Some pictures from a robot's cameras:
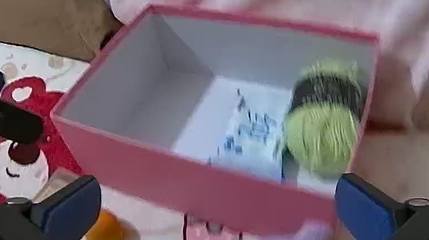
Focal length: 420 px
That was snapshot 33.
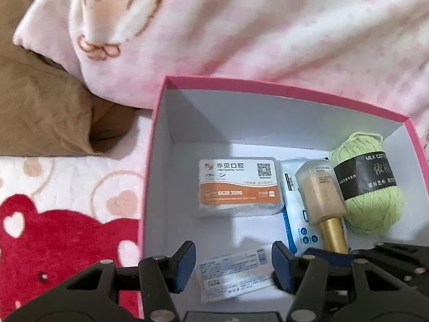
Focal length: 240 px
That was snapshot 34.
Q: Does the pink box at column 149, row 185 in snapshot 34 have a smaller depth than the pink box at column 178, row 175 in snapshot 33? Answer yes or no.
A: Yes
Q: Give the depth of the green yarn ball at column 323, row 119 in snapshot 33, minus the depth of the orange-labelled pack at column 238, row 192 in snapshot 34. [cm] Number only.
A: 15.5
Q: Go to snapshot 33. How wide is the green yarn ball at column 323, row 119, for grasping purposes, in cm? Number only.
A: 7.2
